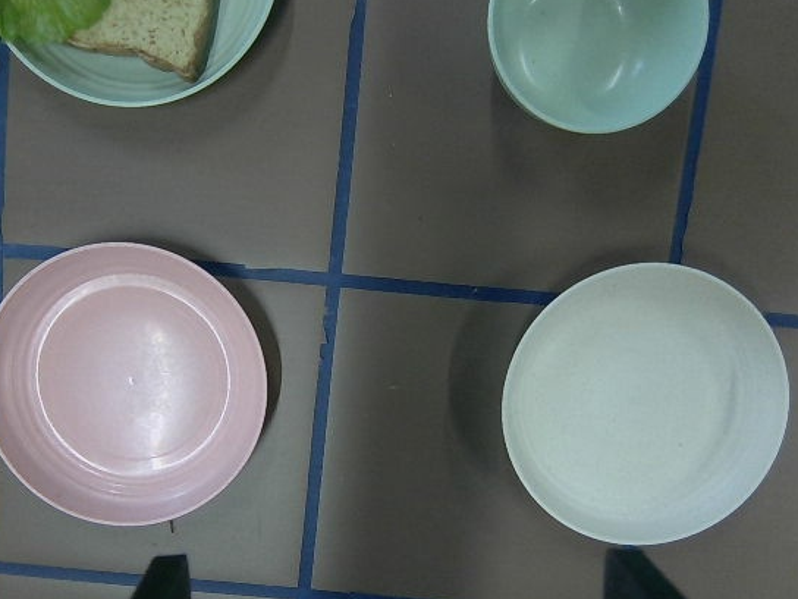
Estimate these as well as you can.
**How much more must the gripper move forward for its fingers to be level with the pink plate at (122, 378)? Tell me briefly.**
The approach-axis offset between the TCP and the pink plate at (122, 378) is 33.8 cm.

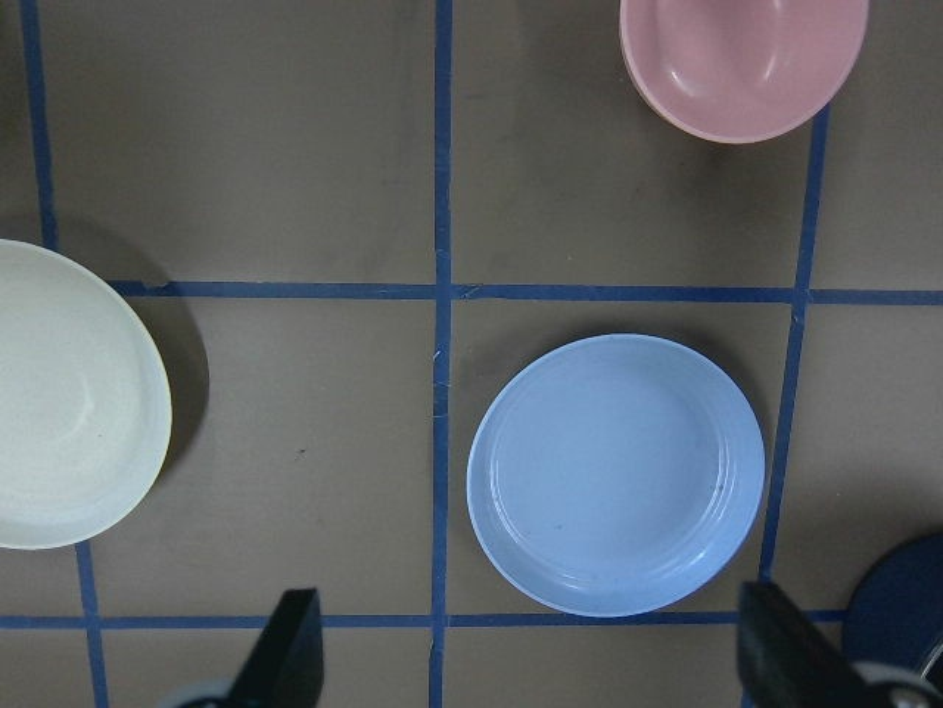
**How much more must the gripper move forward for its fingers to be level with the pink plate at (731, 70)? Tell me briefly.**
The approach-axis offset between the TCP and the pink plate at (731, 70) is 27.8 cm.

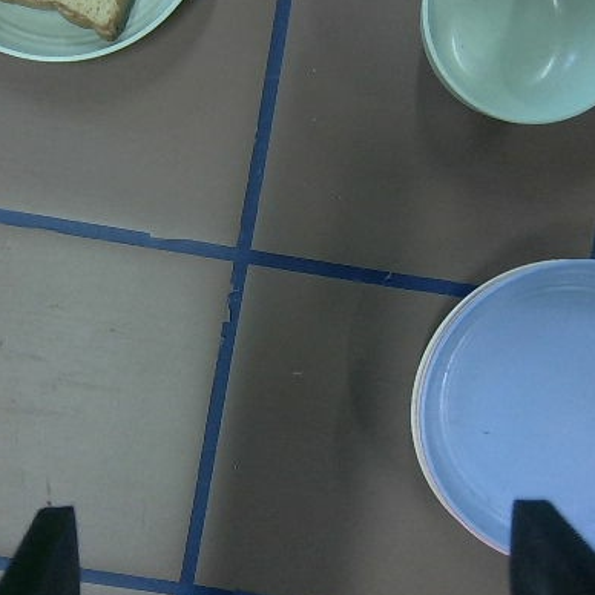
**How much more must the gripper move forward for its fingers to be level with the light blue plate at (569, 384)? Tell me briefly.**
The approach-axis offset between the TCP and the light blue plate at (569, 384) is 32.7 cm.

